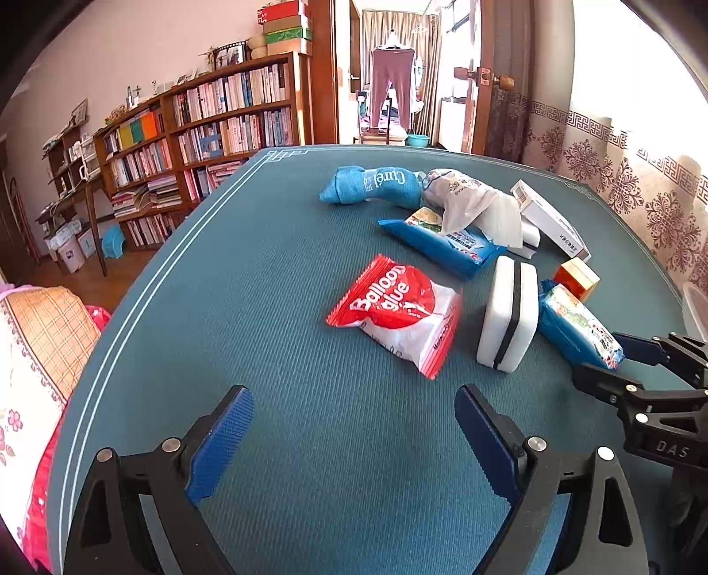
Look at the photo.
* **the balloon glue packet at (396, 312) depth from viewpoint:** 15.0 centimeters
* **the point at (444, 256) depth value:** 20.6 centimeters
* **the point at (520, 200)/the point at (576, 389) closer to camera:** the point at (576, 389)
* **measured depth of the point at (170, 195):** 134.5 centimeters
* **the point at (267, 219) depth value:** 27.5 centimeters
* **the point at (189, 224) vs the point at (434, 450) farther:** the point at (189, 224)
